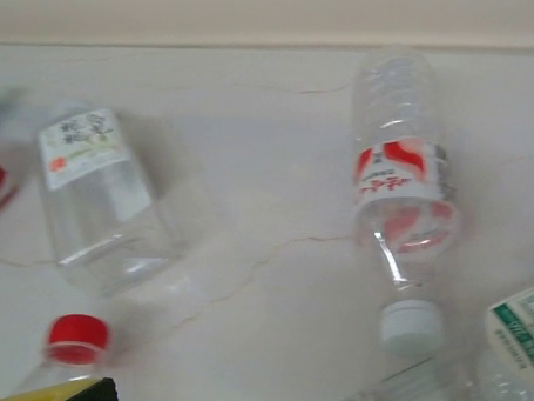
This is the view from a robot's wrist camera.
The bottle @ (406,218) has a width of 0.054 m.
